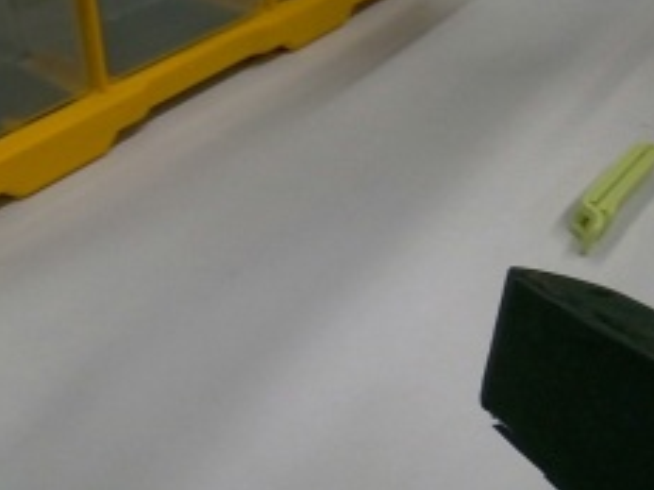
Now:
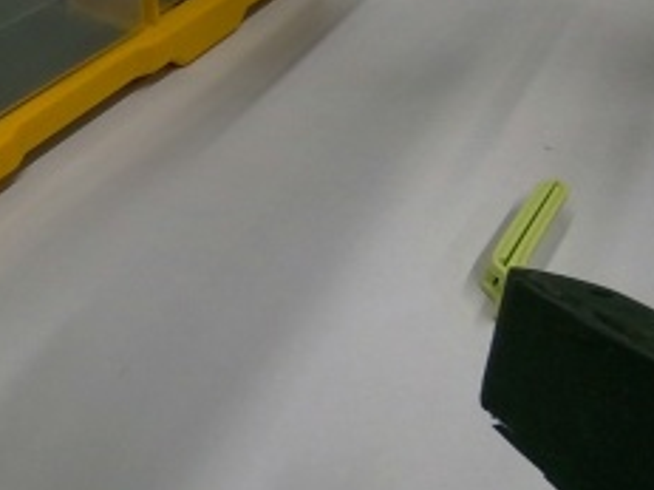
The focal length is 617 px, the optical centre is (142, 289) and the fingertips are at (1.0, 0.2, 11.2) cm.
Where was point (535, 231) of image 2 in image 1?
[627, 181]
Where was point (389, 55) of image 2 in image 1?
[488, 48]
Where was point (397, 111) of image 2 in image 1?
[493, 93]
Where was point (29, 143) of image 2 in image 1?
[156, 97]
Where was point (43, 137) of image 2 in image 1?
[168, 95]
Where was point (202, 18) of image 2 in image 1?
[315, 7]
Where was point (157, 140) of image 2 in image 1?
[265, 106]
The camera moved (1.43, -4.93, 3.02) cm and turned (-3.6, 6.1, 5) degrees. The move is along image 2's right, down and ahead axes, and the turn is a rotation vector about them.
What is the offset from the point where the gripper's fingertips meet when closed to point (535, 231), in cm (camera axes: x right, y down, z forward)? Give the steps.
In image 1: (627, 181)
Lens distortion: small
Without the rotation = (627, 181) rotated by (3.6, -6.1, -5) degrees = (523, 113)
Disparity in y = 113 - 231 = -118 px
Pixels from centre = 113 - 289 = -176 px
Depth = (focal length * move down - pixels from centre * move ahead) / disparity = (617 * (-4.93) - (-176) * 3.02) / (-118) = (-3041.81 - (-531.52)) / (-118) = -2510.29 / (-118) = 21.3 cm
Right of the camera = (x - centre x) * depth / focal length = (535 - 142) * 21.3 / 617 = 13.6 cm
Down from the camera = (y - centre y) * depth / focal length = (231 - 289) * 21.3 / 617 = -2.0 cm
Offset = (right, down, depth) - fingertips = (13.6, -2.0, 21.3) - (1.0, 0.2, 11.2) = (12.6, -2.2, 10.1) cm
Between the fingers? no
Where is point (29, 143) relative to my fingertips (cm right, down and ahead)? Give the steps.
In image 1: (156, 97)
Lens distortion: small
Without the rotation = (156, 97) rotated by (3.6, -6.1, -5) degrees = (71, 55)
Disparity in y = 55 - 143 = -88 px
Pixels from centre = 55 - 289 = -234 px
Depth = (focal length * move down - pixels from centre * move ahead) / disparity = (617 * (-4.93) - (-234) * 3.02) / (-88) = (-3041.81 - (-706.68)) / (-88) = -2335.13 / (-88) = 26.5 cm
Right of the camera = (x - centre x) * depth / focal length = (29 - 142) * 26.5 / 617 = -4.9 cm
Down from the camera = (y - centre y) * depth / focal length = (143 - 289) * 26.5 / 617 = -6.3 cm
Offset = (right, down, depth) - fingertips = (-4.9, -6.3, 26.5) - (1.0, 0.2, 11.2) = (-5.9, -6.5, 15.3) cm
Between the fingers? no
